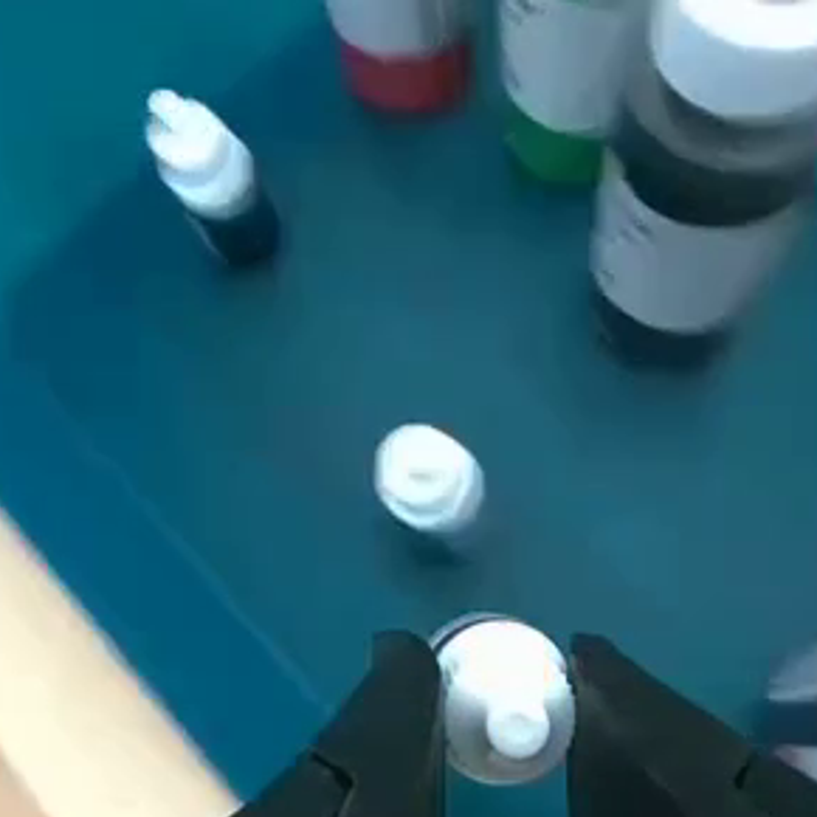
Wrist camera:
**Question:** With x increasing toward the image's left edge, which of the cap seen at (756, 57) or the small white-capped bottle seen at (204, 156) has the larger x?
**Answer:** the small white-capped bottle

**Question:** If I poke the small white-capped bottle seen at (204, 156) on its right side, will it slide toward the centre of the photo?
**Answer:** no

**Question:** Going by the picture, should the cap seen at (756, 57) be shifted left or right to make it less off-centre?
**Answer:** left

